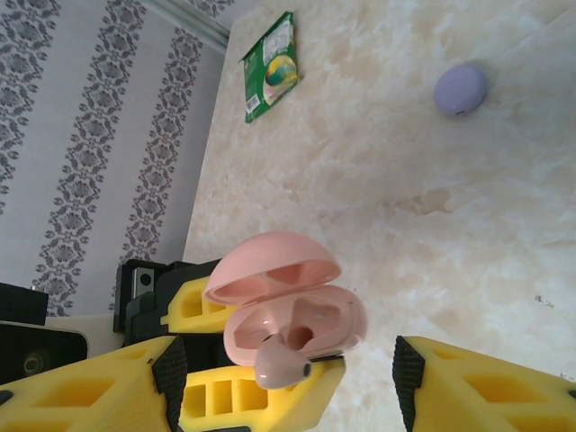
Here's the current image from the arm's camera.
[request] The lilac round disc gets reached by a sideways scan starting at the image centre if the scan goes which way, left or right?
[reply] right
[request] To put a marker next to the earbud at pixel (281, 366) on the side farthest from the lilac round disc, should it go on the left or right of the earbud at pixel (281, 366) in the photo?
[reply] left
[request] Which of the earbud at pixel (281, 366) or the lilac round disc could the wrist camera touch with a longer straight move?
[reply] the lilac round disc
